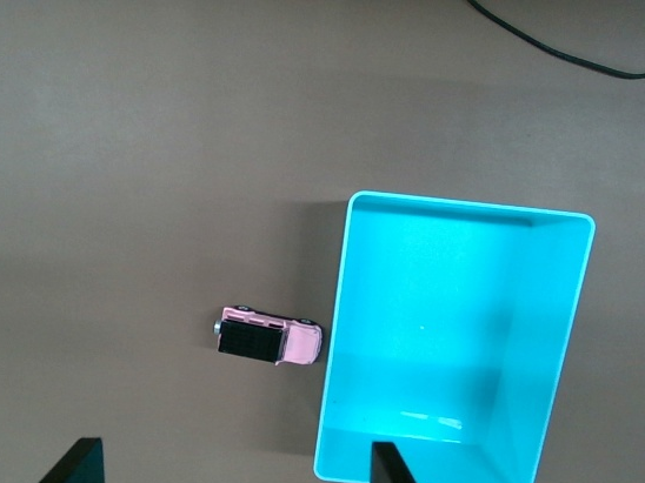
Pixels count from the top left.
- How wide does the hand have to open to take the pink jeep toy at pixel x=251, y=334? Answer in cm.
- I'd say 5.1 centimetres.
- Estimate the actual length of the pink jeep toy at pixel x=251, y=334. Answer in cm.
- It's about 12.2 centimetres long.
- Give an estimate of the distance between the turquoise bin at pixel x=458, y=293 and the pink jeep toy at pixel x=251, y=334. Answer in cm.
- My estimate is 24.6 centimetres.
